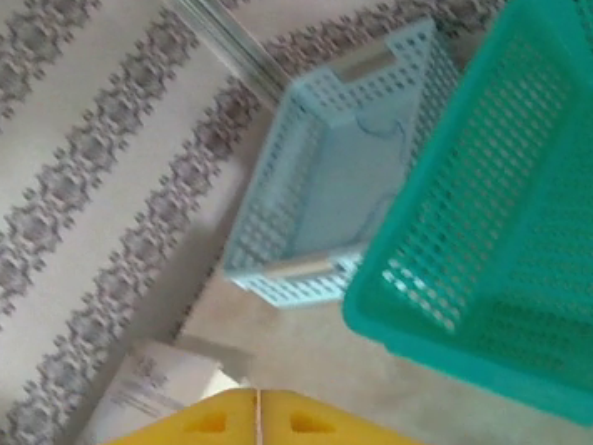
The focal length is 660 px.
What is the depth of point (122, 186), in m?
0.83
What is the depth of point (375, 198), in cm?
69.6
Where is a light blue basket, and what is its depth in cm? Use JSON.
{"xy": [353, 122], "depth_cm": 81.5}
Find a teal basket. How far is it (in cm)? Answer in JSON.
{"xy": [575, 253], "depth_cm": 49.2}
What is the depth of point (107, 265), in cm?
81.8
